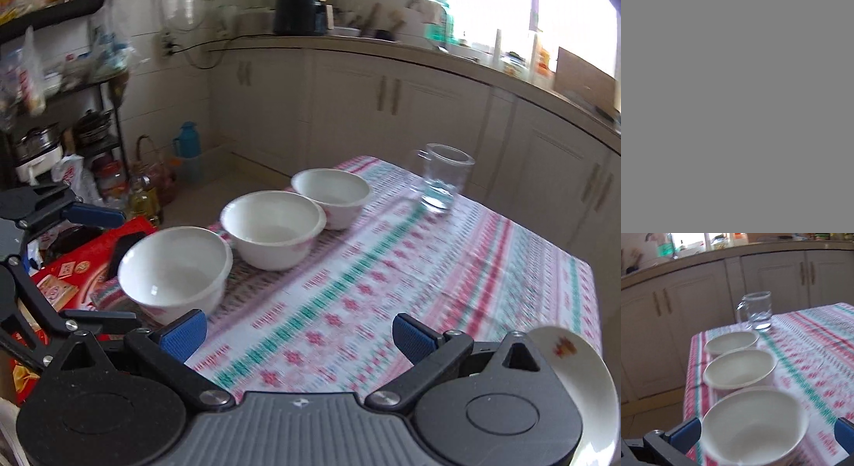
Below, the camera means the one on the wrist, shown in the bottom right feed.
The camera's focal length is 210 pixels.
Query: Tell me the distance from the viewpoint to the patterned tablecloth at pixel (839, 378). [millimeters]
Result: 310 millimeters
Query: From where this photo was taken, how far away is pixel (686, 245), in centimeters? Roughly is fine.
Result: 146 centimeters
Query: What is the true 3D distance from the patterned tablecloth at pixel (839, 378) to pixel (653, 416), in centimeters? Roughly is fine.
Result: 123 centimeters
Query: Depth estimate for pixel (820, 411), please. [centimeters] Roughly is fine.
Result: 25 centimeters
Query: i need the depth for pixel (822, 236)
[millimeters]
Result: 1332 millimeters
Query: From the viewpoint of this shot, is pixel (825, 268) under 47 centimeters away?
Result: nope
